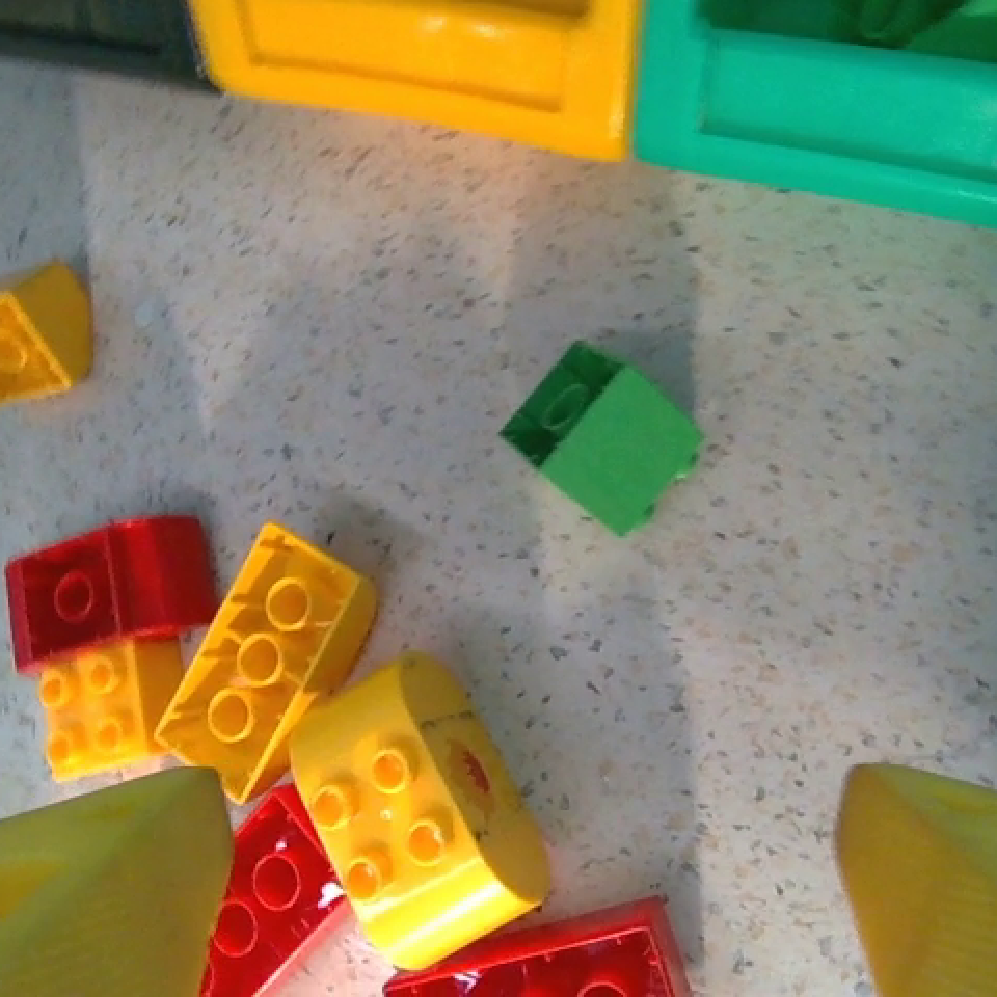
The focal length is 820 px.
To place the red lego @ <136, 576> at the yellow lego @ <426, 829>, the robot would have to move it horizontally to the right in the image.
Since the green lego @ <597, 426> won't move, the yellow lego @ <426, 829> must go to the right in the image to meet it.
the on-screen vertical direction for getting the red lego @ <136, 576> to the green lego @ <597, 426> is up
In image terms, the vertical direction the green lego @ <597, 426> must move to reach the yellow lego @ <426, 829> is down.
